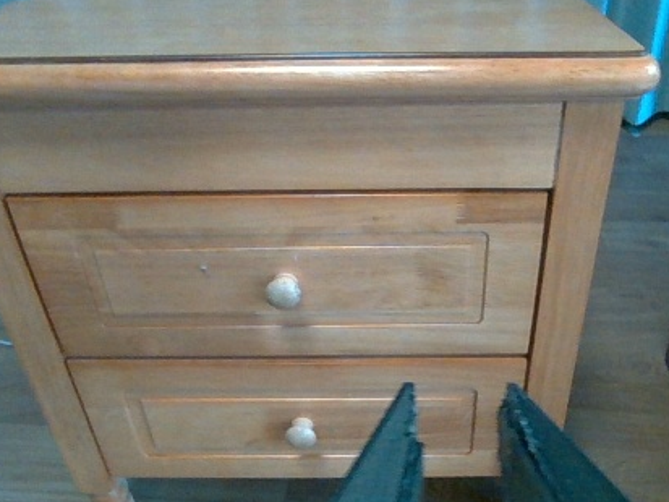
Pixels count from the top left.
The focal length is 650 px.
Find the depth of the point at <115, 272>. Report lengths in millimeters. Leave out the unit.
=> 485
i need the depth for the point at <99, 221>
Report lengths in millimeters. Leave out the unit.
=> 461
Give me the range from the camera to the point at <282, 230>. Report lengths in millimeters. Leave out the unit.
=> 454
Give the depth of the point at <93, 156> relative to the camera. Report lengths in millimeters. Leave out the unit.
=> 433
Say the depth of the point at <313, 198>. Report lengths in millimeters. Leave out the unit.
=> 438
